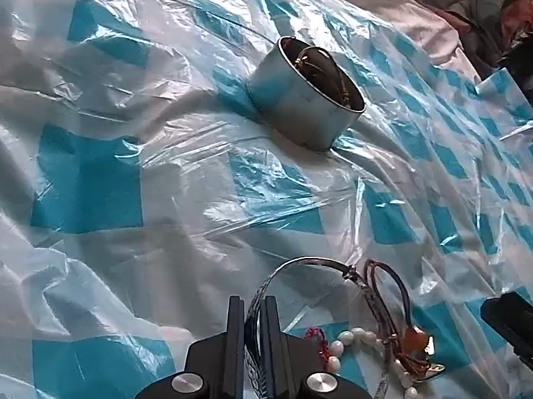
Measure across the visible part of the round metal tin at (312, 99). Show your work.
Physical size ≈ 8.9 cm
Edge pixels: (262, 60), (348, 127)
Size in the image = √((348 - 262)² + (127 - 60)²) = 109 px
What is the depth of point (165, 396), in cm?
7.2
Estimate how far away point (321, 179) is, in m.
0.27
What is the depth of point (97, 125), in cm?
18.8
